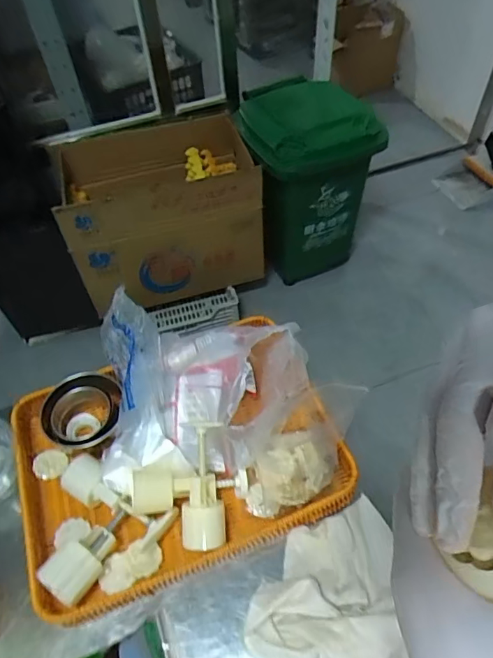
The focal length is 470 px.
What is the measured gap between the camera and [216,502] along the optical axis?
559mm

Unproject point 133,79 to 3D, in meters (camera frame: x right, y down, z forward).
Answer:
(-0.391, -0.866, 1.646)

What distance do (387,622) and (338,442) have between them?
0.630 feet

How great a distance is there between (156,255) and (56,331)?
0.55 m

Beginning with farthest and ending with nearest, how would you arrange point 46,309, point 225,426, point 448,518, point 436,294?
point 436,294 > point 46,309 > point 225,426 > point 448,518

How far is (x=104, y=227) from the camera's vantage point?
4.424 ft

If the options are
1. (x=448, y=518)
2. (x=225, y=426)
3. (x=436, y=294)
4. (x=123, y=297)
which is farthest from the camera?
(x=436, y=294)

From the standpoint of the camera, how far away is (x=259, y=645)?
49.4 centimetres

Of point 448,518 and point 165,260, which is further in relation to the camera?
point 165,260

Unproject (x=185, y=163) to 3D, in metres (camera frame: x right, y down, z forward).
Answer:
(-0.202, -0.545, 1.565)

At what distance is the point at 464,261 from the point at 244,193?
1.13 m

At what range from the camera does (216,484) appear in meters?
0.58

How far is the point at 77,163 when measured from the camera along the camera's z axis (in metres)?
1.46

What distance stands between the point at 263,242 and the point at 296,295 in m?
0.32

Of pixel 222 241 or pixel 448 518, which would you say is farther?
pixel 222 241

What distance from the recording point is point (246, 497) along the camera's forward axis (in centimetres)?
58.8

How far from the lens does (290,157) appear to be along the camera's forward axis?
1.35m

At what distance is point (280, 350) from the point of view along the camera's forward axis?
653mm

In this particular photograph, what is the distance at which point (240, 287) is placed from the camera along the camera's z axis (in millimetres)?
1754

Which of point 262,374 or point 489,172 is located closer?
point 262,374

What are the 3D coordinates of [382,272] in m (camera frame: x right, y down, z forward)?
(0.556, -0.233, 1.943)

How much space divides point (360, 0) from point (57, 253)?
2031mm

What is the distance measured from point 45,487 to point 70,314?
1207mm
